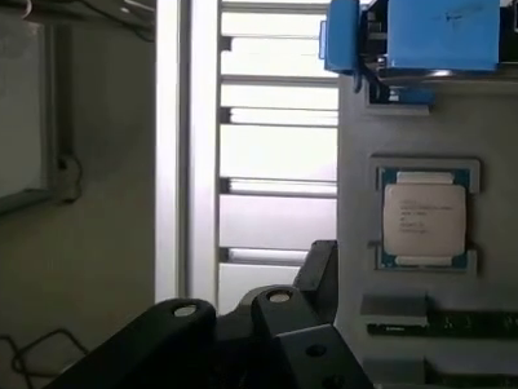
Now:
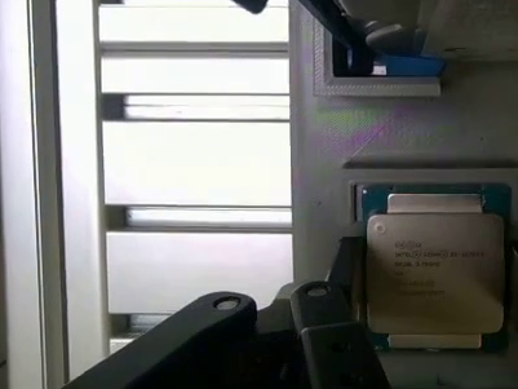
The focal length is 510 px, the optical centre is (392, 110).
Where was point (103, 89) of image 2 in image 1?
[221, 104]
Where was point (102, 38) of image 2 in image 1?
[222, 72]
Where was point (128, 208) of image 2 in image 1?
[230, 180]
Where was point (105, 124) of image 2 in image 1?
[221, 126]
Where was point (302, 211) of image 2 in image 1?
[345, 183]
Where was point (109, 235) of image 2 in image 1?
[221, 197]
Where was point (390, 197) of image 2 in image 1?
[398, 174]
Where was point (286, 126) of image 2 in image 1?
[334, 130]
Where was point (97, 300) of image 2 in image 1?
[212, 238]
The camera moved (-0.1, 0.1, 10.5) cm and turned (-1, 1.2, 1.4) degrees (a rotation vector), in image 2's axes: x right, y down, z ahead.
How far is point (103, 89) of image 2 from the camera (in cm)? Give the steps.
In image 1: (221, 104)
Lens distortion: small
Without the rotation = (221, 104) rotated by (1, -1.2, -1.4) degrees = (209, 99)
Parallax in x = 209 - 103 = 106 px
Pixels from centre = 209 - 392 = -183 px
Depth = (focal length * move right - pixels from centre * move ahead) / parallax = (510 * (-0.1) - (-183) * 10.5) / 106 = (-51 - (-1921.5)) / 106 = 1870.5 / 106 = 17.6 cm
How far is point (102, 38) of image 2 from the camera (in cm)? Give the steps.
In image 1: (222, 72)
Lens distortion: small
Without the rotation = (222, 72) rotated by (1, -1.2, -1.4) degrees = (209, 67)
Parallax in x = 209 - 102 = 107 px
Pixels from centre = 209 - 392 = -183 px
Depth = (focal length * move right - pixels from centre * move ahead) / parallax = (510 * (-0.1) - (-183) * 10.5) / 107 = (-51 - (-1921.5)) / 107 = 1870.5 / 107 = 17.5 cm
